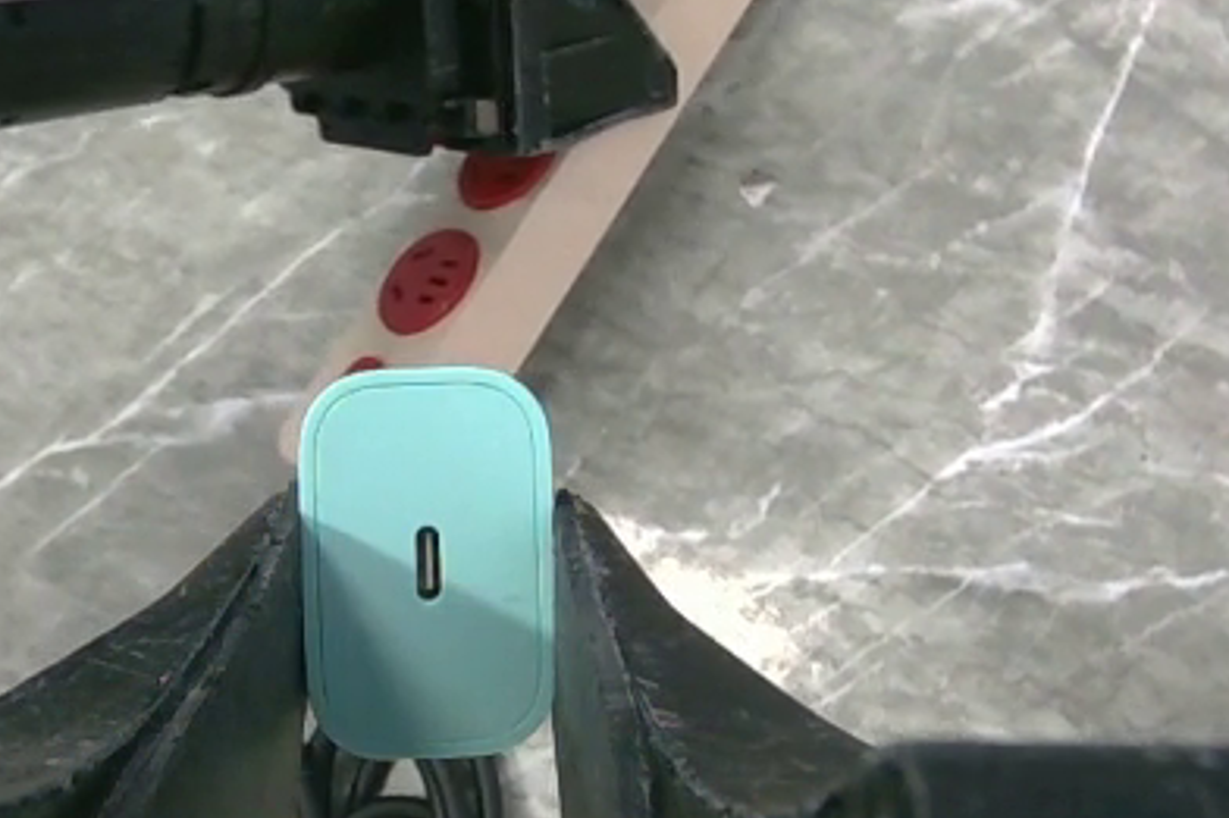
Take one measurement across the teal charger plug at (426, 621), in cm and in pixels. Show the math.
Actual size ≈ 4.2 cm
Edges: (426, 371), (426, 756)
Apparent size = 756 - 371 = 385 px
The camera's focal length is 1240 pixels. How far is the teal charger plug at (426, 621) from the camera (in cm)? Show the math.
Depth = focal length * actual size / apparent size = 1240 * 4.2 / 385 = 13.5 cm
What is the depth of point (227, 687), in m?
0.103
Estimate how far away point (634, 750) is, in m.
0.080
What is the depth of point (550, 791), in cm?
33.3
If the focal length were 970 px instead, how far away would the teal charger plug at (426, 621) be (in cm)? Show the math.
Depth = focal length * actual size / apparent size = 970 * 4.2 / 385 = 10.6 cm
